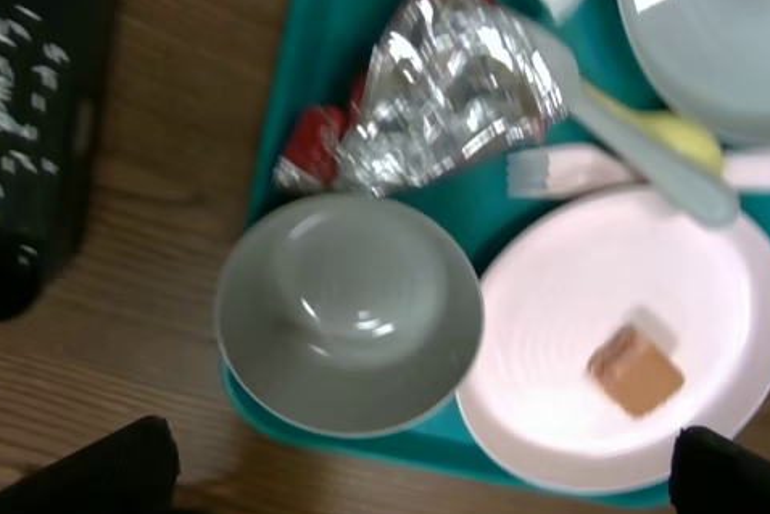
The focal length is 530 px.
end effector tip to the plate located at (614, 265) distance = 216 millimetres
end-effector offset to the yellow spoon located at (678, 131) = 119 millimetres to the right, then 20 millimetres up, then 175 millimetres forward
